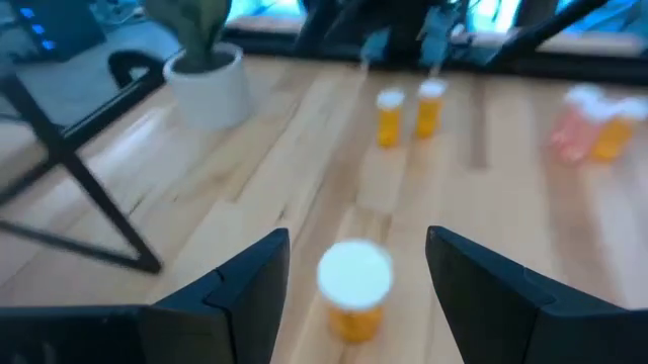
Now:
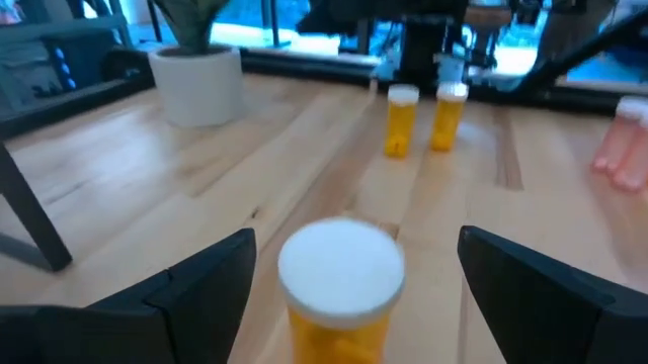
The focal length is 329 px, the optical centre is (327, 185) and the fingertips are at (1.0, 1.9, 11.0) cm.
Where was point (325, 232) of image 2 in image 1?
[342, 251]
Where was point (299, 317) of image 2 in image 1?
[330, 305]
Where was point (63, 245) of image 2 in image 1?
[150, 250]
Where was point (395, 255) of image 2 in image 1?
[385, 266]
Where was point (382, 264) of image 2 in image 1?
[376, 272]
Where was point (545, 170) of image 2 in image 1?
[509, 147]
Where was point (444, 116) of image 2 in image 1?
[427, 106]
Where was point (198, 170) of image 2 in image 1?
[229, 175]
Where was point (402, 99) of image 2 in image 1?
[389, 103]
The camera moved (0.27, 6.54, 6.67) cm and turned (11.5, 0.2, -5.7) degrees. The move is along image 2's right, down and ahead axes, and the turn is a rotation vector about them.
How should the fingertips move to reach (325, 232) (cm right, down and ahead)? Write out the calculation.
Same point in image 1: (342, 251)
Lens distortion: small
With the camera's turn undone = (342, 251) rotated by (-11.5, -0.2, 5.7) degrees = (331, 325)
Disparity in y = 325 − 232 = 93 px
Pixels from centre = 325 − 185 = 140 px
Depth = (focal length × move down − pixels from centre × move ahead) ÷ disparity = (329 × 6.54 − 140 × 6.67) ÷ 93 = (2151.66 − 933.8) ÷ 93 = 1217.86 ÷ 93 = 13.1 cm
Right of the camera = (x − centre x) × depth ÷ focal length = (325 − 327) × 13.1 ÷ 329 = -0.1 cm
Down from the camera = (y − centre y) × depth ÷ focal length = (232 − 185) × 13.1 ÷ 329 = 1.9 cm
Offset = (right, down, depth) − fingertips = (-0.1, 1.9, 13.1) − (1.0, 1.9, 11.0) = (-1.1, 0.0, 2.1) cm
Between the fingers? no
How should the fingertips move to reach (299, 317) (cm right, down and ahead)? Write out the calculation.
Same point in image 1: (330, 305)
Lens distortion: small
With the camera's turn undone = (330, 305) rotated by (-11.5, -0.2, 5.7) degrees = (312, 386)
Disparity in y = 386 − 317 = 69 px
Pixels from centre = 386 − 185 = 201 px
Depth = (focal length × move down − pixels from centre × move ahead) ÷ disparity = (329 × 6.54 − 201 × 6.67) ÷ 69 = (2151.66 − 1340.67) ÷ 69 = 810.99 ÷ 69 = 11.8 cm
Right of the camera = (x − centre x) × depth ÷ focal length = (299 − 327) × 11.8 ÷ 329 = -1.0 cm
Down from the camera = (y − centre y) × depth ÷ focal length = (317 − 185) × 11.8 ÷ 329 = 4.7 cm
Offset = (right, down, depth) − fingertips = (-1.0, 4.7, 11.8) − (1.0, 1.9, 11.0) = (-2.0, 2.8, 0.8) cm
Between the fingers? no
